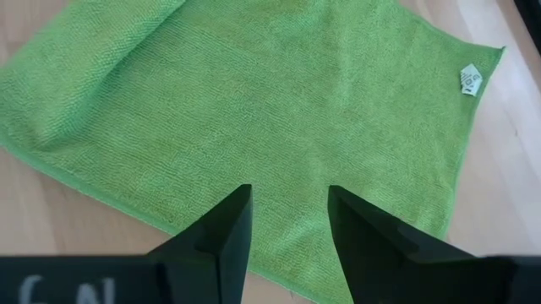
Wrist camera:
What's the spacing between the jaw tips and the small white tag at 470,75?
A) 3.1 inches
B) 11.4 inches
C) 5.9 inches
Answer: B) 11.4 inches
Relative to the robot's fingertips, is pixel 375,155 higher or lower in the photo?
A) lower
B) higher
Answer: B) higher
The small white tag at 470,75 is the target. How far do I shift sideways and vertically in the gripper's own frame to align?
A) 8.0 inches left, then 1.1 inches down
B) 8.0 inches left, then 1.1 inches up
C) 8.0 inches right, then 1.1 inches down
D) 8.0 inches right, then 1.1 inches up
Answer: D) 8.0 inches right, then 1.1 inches up
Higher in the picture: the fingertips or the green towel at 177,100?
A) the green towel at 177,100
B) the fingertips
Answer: A) the green towel at 177,100
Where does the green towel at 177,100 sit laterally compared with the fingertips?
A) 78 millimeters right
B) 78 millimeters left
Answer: B) 78 millimeters left
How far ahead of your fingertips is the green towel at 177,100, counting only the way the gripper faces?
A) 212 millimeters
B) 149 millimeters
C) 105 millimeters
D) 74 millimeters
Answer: C) 105 millimeters
